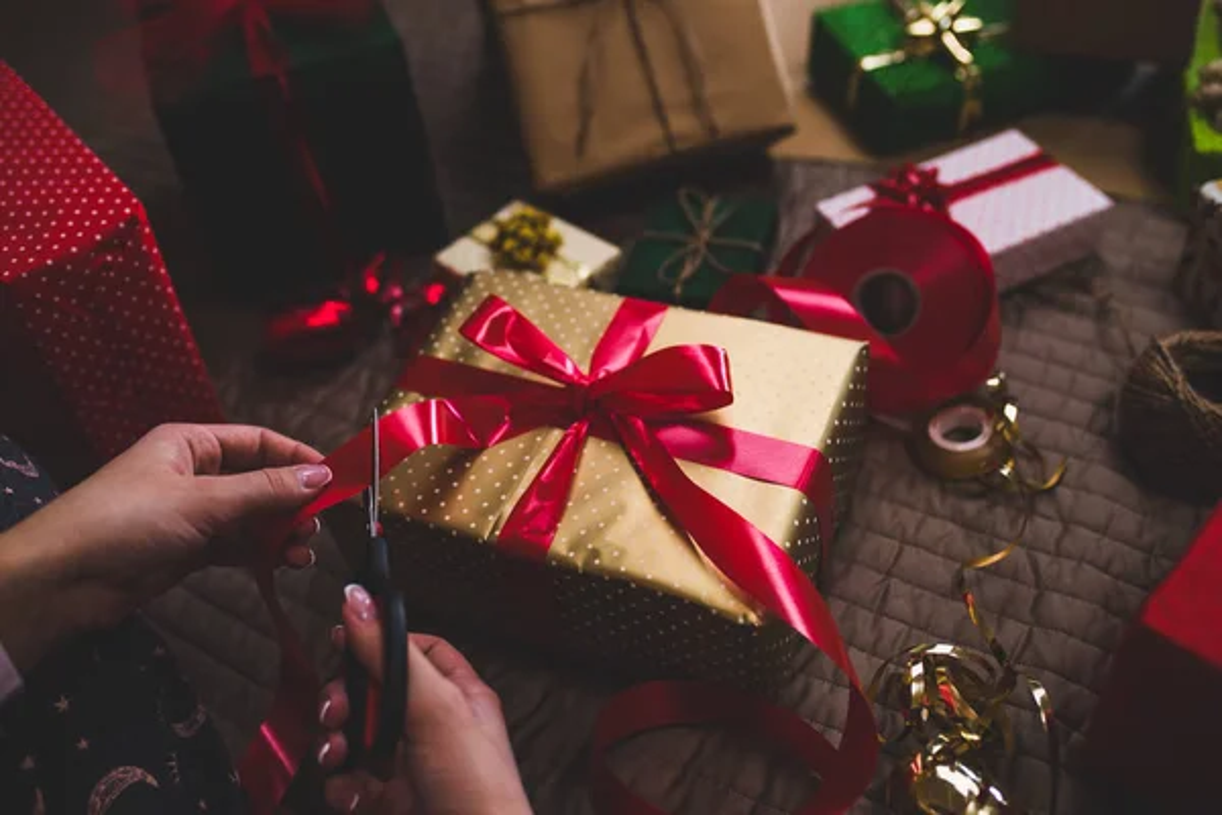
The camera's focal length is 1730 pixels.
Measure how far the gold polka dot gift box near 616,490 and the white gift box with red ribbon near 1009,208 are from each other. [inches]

Measured in 3D, the distance from the gold polka dot gift box near 616,490 to the white gift box with red ribbon near 1009,208 is 14.3 inches.

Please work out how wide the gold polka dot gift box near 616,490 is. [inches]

The estimated width of the gold polka dot gift box near 616,490 is 11.0 inches.

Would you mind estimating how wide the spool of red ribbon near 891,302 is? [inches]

The estimated width of the spool of red ribbon near 891,302 is 4.8 inches.

